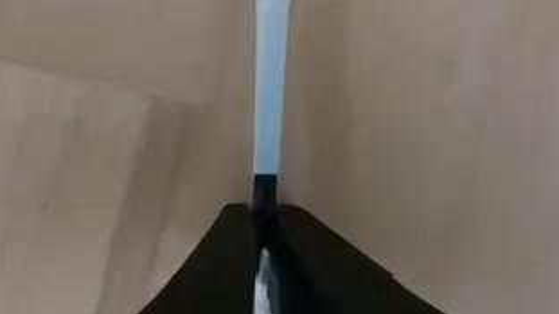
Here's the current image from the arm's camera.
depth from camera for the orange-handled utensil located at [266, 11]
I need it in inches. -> 4.1 in.
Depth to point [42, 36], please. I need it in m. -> 0.106 m.
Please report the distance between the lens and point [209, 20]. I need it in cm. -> 10.6 cm.
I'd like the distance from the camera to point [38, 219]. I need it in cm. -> 11.3 cm.
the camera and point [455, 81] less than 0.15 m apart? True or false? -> True.
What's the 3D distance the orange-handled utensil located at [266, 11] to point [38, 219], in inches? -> 2.4 in.
